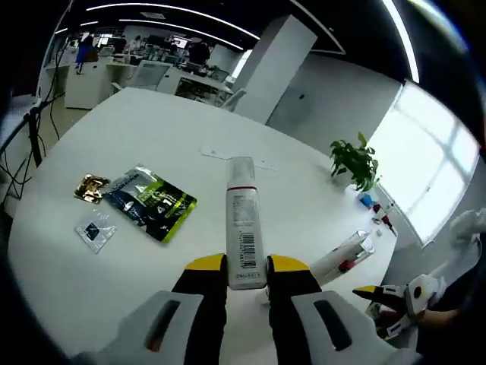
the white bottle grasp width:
0.027 m
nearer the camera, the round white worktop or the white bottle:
The white bottle
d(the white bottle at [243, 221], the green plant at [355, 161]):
0.922 m
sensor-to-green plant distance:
0.772 m
